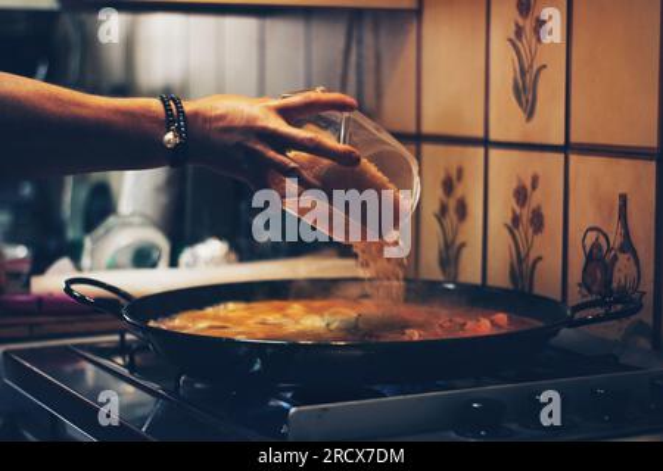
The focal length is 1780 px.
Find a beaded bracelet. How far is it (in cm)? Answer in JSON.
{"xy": [176, 130], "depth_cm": 158.6}
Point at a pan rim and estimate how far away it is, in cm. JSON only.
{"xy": [348, 343], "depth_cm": 150.0}
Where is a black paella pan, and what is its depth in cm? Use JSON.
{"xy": [348, 353], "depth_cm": 150.7}
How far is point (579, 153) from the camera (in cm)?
179.0
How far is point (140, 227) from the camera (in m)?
2.09
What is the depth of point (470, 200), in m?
1.99
